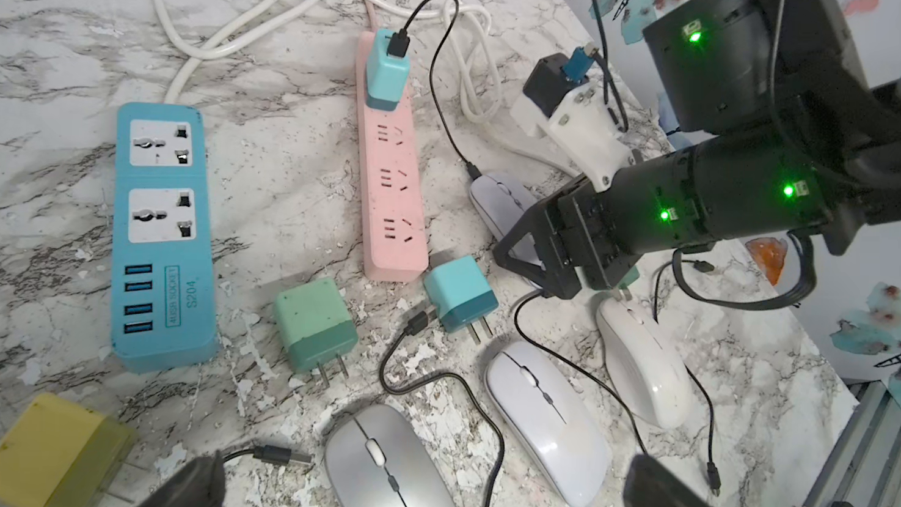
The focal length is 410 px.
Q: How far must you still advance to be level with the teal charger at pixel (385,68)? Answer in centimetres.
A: 27.3
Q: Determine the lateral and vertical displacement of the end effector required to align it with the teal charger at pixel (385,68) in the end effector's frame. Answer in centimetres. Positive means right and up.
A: (-2.4, 5.5)
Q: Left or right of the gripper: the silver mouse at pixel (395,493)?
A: left
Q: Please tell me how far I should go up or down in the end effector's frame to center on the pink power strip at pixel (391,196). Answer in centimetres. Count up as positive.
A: -2.7
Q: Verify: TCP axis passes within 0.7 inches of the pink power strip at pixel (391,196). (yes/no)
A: no
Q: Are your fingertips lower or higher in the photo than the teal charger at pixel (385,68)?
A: lower
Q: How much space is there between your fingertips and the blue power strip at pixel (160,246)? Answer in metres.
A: 0.209
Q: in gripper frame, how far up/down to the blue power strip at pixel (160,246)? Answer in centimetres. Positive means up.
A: -2.2
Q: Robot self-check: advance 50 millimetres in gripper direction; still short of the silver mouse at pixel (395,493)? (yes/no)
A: yes
